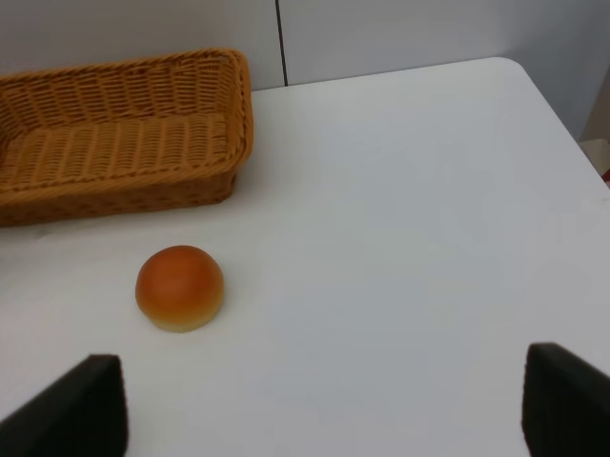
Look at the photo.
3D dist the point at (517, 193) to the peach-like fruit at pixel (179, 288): 30.7 cm
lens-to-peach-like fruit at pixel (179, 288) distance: 42.2 cm
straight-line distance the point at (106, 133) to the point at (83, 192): 15.9 cm
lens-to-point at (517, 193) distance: 51.8 cm
